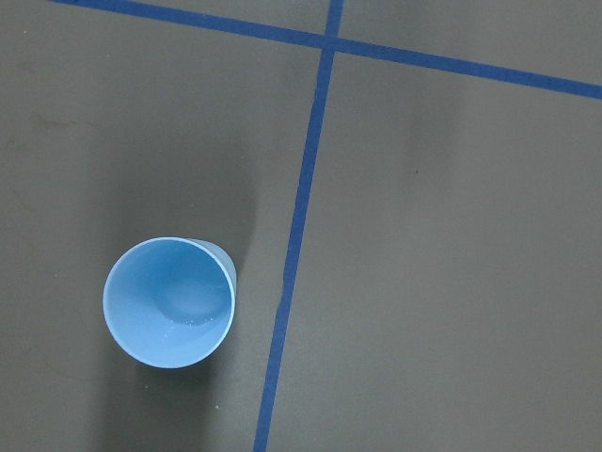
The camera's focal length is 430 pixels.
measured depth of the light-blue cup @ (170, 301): 331 millimetres
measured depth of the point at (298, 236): 339 millimetres
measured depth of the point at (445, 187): 340 millimetres
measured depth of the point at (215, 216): 336 millimetres
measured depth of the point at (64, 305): 338 millimetres
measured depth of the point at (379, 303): 344 millimetres
